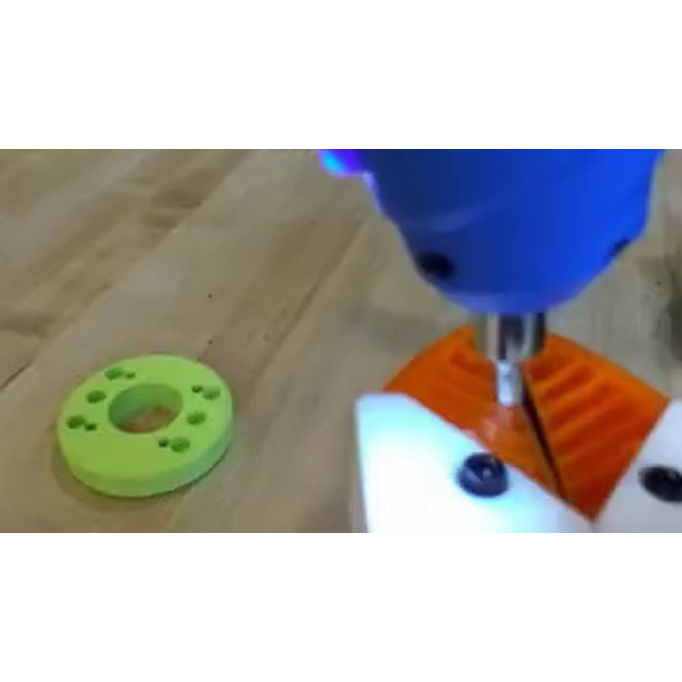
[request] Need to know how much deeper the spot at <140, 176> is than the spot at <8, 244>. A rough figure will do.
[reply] 9 cm
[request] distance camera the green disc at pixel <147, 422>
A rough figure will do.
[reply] 38 cm
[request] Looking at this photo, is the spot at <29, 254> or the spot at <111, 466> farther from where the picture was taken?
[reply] the spot at <29, 254>
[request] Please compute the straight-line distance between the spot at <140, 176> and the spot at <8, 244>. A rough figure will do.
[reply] 14 cm
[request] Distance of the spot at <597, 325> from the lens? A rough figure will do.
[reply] 46 cm
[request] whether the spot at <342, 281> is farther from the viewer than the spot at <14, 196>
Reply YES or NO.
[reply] NO
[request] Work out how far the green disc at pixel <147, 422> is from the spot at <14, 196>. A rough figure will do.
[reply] 32 cm
